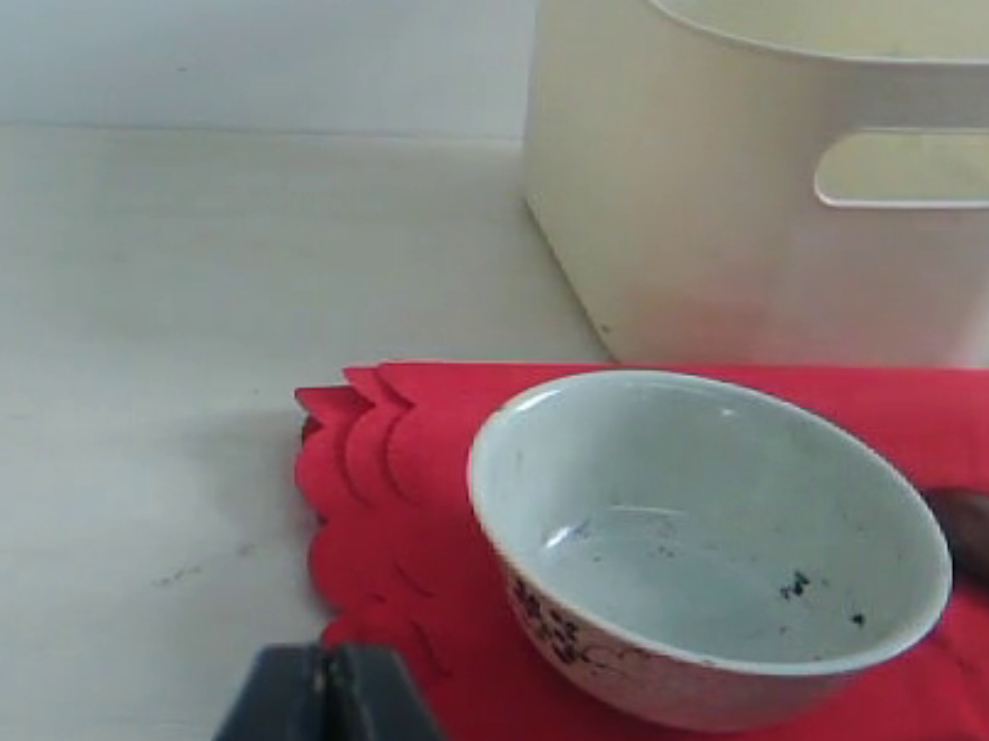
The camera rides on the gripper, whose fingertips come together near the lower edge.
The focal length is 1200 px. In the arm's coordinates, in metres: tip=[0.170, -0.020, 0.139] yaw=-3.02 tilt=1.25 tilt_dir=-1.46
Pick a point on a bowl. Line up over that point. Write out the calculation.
Bowl: at (712, 558)
Spot straight below the gripper: below the picture
Error right in the picture: about 0.124 m
Error up in the picture: about 0.186 m
Picture right, in the arm's axes = (cos(yaw), sin(yaw)) = (cos(-3.02), sin(-3.02)) = (-0.993, -0.121)
Picture up, in the arm's axes = (-sin(yaw), cos(yaw)) = (0.121, -0.993)
Move = error right * picture right + error up * picture up = 0.124 * (-0.993, -0.121) + 0.186 * (0.121, -0.993) = (-0.101, -0.200) m
New position = tip + move = (0.170, -0.020) + (-0.101, -0.200) = (0.069, -0.220) m
Distance to move = sqrt((-0.101)^2 + (-0.200)^2) = 0.224 m
Lined up before moving (within 0.02 m)? 0.224 >= 0.02, so no
